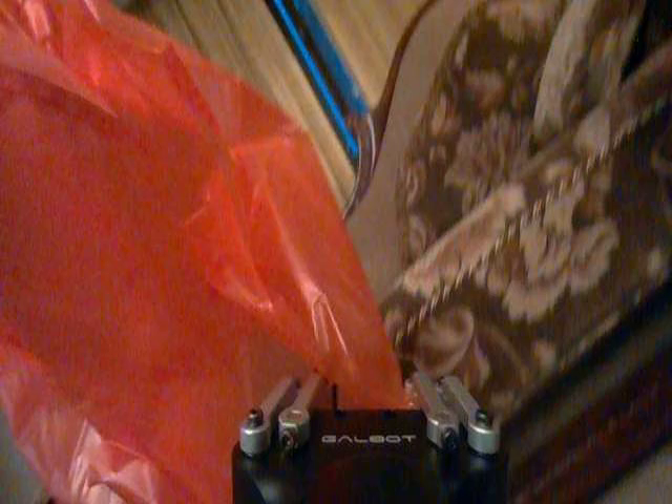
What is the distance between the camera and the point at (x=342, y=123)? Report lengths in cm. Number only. 223.3
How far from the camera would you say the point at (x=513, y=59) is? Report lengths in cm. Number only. 115.6
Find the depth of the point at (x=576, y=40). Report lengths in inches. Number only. 32.6
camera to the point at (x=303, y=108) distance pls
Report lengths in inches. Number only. 81.3
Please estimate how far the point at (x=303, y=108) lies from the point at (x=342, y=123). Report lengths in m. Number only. 0.291
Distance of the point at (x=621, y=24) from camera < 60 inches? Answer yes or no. yes
